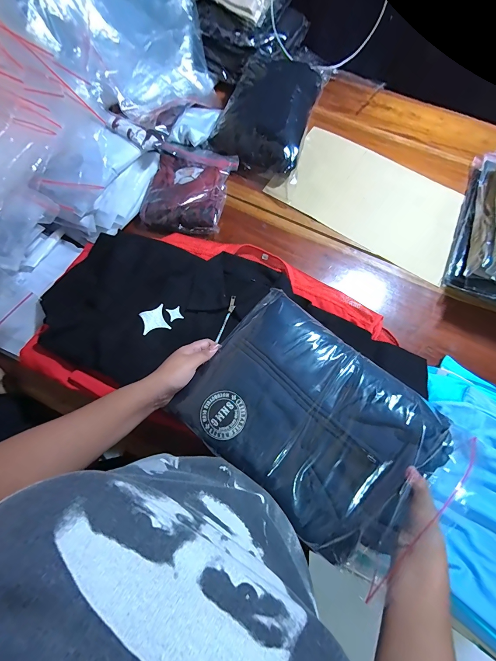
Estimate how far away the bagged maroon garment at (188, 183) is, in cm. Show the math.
Endpoints: (198, 149), (171, 232)
Real span ≈ 19.7 cm
Apparent span = √((198 − 171)² + (232 − 149)²) = 87 px
Focal length ≈ 290 px
Depth = focal length × real span / apparent span = 290 × 19.7 / 87 = 65.7 cm
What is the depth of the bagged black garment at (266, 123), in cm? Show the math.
Endpoints: (284, 58), (246, 170)
Real span ≈ 28.2 cm
Apparent span = √((284 − 246)² + (170 − 58)²) = 118 px
Depth = focal length × real span / apparent span = 290 × 28.2 / 118 = 69.3 cm
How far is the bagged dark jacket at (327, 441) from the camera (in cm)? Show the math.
Endpoints: (170, 402), (386, 580)
Real span ≈ 39.0 cm
Apparent span = √((386 − 170)² + (580 − 402)²) = 280 px
Depth = focal length × real span / apparent span = 290 × 39.0 / 280 = 40.4 cm
